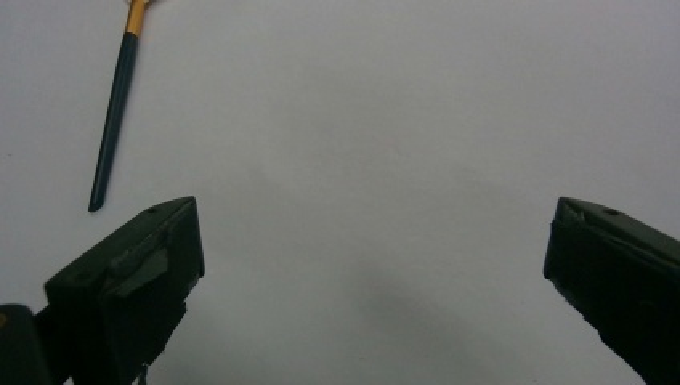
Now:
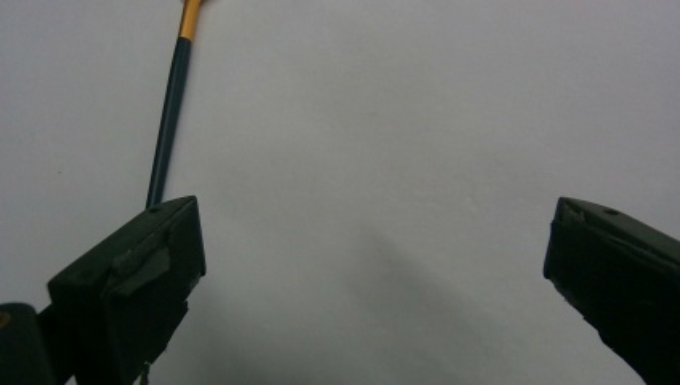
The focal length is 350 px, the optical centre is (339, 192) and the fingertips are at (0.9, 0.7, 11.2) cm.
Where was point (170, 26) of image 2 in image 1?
[117, 25]
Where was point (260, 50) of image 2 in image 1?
[203, 41]
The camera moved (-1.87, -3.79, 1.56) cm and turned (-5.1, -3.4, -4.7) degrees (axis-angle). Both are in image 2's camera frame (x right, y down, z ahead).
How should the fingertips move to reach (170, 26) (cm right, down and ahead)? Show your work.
Match in image 1: (117, 25)
Lens distortion: small
Without the rotation = (117, 25) rotated by (5.1, 3.4, 4.7) degrees = (151, -26)
Parallax in y = -26 - 26 = -52 px
Pixels from centre = -26 - 192 = -218 px
Depth = (focal length × move down - pixels from centre × move ahead) / parallax = (350 × (-3.79) - (-218) × 1.56) / (-52) = (-1326.5 - (-340.08)) / (-52) = -986.42 / (-52) = 19.0 cm
Right of the camera = (x - centre x) × depth / focal length = (170 - 339) × 19.0 / 350 = -9.2 cm
Down from the camera = (y - centre y) × depth / focal length = (26 - 192) × 19.0 / 350 = -9.0 cm
Offset = (right, down, depth) - fingertips = (-9.2, -9.0, 19.0) - (0.9, 0.7, 11.2) = (-10.1, -9.7, 7.8) cm
Would closing now pinch that exact spot? no
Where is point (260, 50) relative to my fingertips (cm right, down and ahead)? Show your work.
Match in image 1: (203, 41)
Lens distortion: small
Without the rotation = (203, 41) rotated by (5.1, 3.4, 4.7) degrees = (235, -4)
Parallax in y = -4 - 50 = -54 px
Pixels from centre = -4 - 192 = -196 px
Depth = (focal length × move down - pixels from centre × move ahead) / parallax = (350 × (-3.79) - (-196) × 1.56) / (-54) = (-1326.5 - (-305.76)) / (-54) = -1020.74 / (-54) = 18.9 cm
Right of the camera = (x - centre x) × depth / focal length = (260 - 339) × 18.9 / 350 = -4.3 cm
Down from the camera = (y - centre y) × depth / focal length = (50 - 192) × 18.9 / 350 = -7.7 cm
Offset = (right, down, depth) - fingertips = (-4.3, -7.7, 18.9) - (0.9, 0.7, 11.2) = (-5.2, -8.4, 7.7) cm
Would closing now pinch that exact spot? no
